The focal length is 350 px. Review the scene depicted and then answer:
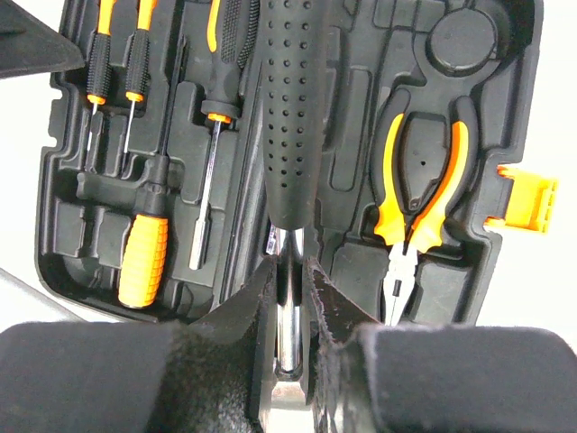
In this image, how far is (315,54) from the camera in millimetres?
92

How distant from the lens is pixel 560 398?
3.0cm

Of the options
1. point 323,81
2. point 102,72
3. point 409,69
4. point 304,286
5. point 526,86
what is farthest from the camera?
point 102,72

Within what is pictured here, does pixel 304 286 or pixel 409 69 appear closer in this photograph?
pixel 304 286

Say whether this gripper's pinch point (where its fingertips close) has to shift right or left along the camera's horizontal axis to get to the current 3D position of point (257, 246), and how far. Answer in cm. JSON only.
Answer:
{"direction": "left", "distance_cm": 2.1}

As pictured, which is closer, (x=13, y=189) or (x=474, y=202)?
(x=474, y=202)

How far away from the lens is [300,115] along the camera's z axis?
0.099m

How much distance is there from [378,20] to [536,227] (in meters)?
0.163

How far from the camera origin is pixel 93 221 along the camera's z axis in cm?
25.6

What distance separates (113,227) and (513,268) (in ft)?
0.885

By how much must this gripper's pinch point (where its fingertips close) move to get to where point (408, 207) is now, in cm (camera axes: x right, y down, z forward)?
(7.2, -2.7, 6.7)

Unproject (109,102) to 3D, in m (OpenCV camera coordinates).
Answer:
(-0.132, -0.085, 0.253)

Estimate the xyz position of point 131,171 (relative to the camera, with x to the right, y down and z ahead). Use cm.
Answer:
(-11.3, -3.4, 24.8)

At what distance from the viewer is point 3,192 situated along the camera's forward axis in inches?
11.43

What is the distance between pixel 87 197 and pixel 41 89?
0.321 feet

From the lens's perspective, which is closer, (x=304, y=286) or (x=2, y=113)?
(x=304, y=286)

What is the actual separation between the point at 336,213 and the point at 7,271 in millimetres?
280

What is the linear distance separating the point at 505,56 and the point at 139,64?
0.754ft

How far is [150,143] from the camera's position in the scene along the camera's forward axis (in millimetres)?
237

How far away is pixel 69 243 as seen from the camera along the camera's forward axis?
9.93 inches

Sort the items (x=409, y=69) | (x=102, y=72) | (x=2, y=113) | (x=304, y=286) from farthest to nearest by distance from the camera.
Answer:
(x=2, y=113) → (x=102, y=72) → (x=409, y=69) → (x=304, y=286)

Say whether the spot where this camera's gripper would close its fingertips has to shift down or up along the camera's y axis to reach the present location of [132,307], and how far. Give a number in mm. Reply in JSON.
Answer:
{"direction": "down", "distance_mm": 40}

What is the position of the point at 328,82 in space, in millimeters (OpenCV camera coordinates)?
(22, -84, 213)

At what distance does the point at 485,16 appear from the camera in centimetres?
20.3

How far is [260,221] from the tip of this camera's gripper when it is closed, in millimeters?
78

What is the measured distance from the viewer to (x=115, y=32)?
237mm

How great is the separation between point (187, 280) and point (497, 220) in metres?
0.199
